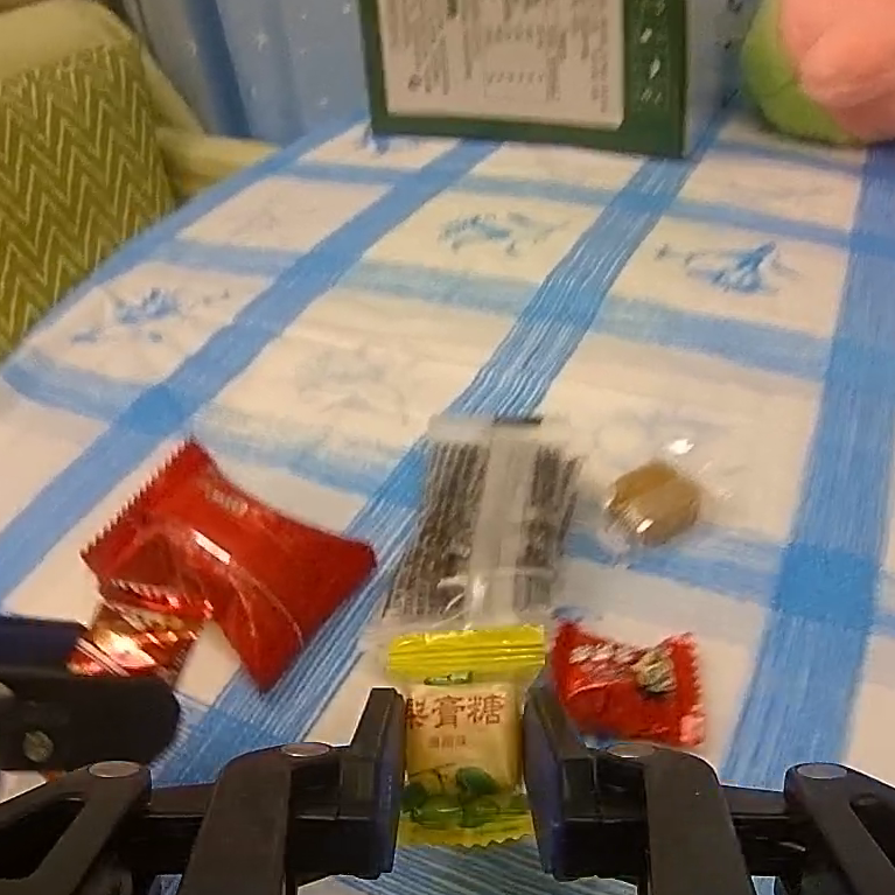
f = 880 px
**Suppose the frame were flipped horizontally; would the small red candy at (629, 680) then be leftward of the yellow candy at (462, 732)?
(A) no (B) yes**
B

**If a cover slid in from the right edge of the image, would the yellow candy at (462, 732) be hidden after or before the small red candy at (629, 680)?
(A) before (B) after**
B

